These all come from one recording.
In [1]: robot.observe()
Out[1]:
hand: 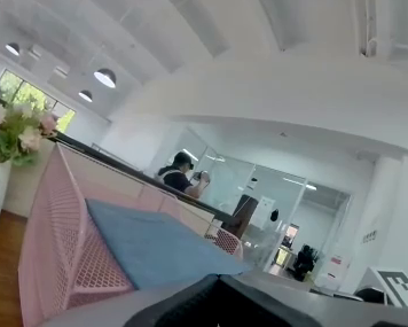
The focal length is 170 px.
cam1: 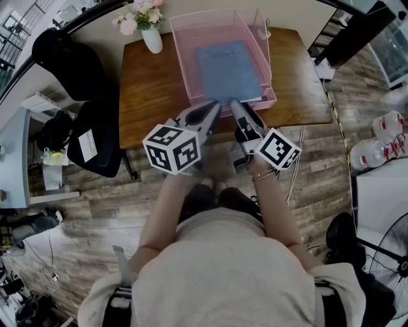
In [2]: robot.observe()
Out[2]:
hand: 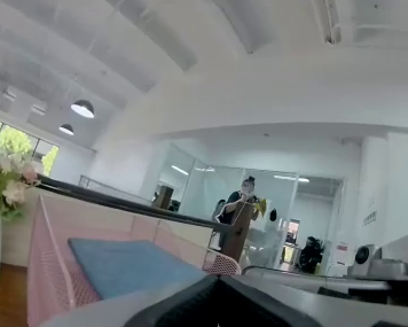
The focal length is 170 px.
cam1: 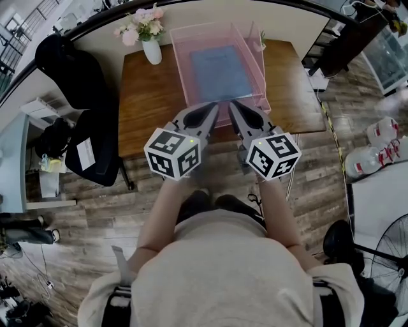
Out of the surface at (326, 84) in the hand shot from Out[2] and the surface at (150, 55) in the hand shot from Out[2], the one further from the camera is the surface at (150, 55) in the hand shot from Out[2].
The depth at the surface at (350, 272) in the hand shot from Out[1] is 1.26 m.
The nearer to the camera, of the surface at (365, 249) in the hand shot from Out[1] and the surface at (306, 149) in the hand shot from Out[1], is the surface at (365, 249) in the hand shot from Out[1].
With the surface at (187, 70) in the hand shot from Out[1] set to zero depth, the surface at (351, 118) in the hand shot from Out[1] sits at -2.41 m.
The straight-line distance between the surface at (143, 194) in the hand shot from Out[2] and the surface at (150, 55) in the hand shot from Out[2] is 2.78 m.
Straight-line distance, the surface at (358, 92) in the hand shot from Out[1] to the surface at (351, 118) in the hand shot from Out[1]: 0.38 m.
